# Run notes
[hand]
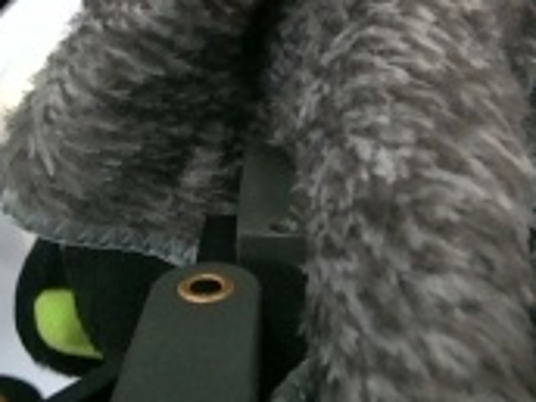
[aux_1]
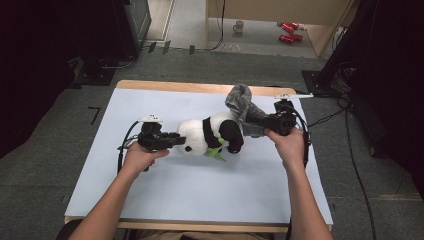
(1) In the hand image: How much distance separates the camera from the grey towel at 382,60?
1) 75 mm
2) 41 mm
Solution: 1)
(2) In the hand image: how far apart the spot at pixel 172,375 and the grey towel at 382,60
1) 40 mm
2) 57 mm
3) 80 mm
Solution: 1)
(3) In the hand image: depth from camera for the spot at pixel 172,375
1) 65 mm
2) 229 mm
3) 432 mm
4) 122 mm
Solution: 1)
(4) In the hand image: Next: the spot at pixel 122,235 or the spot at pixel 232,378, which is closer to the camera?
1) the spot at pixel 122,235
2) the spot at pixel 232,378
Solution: 2)
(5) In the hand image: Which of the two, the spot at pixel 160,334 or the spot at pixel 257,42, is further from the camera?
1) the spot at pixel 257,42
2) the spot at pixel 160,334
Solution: 1)
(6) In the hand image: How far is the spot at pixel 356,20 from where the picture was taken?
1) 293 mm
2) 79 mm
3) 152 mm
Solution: 2)
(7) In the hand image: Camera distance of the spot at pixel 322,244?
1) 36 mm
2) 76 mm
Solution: 2)
